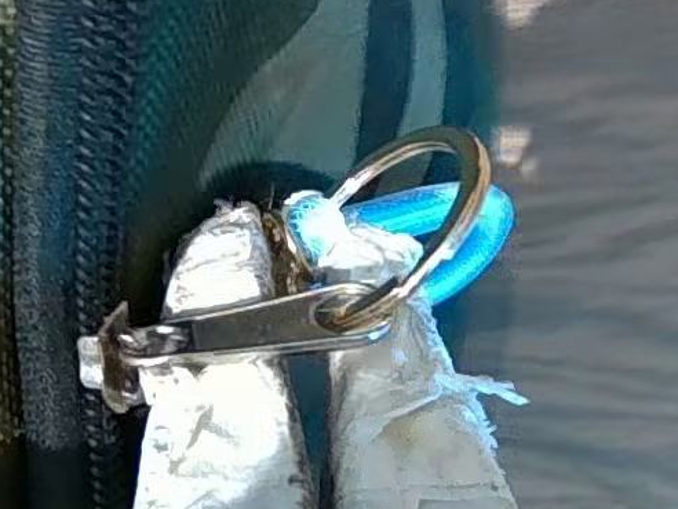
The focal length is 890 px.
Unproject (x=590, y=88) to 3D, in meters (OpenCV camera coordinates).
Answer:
(0.060, -0.040, 0.229)

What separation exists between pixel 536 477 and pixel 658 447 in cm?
3.5

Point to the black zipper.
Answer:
(54,208)

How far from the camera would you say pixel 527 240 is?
24.6cm

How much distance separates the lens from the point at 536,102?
0.233m

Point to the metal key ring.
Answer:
[473, 193]

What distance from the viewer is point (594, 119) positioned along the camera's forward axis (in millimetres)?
231

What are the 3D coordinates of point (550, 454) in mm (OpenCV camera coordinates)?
(59, 58, 263)

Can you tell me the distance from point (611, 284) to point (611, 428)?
42 millimetres

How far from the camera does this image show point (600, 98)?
0.750 ft

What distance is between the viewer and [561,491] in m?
0.265

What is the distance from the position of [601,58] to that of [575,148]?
2.2 centimetres

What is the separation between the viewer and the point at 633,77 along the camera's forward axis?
225 millimetres

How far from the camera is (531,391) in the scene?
0.847 feet

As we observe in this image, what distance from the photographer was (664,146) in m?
0.228
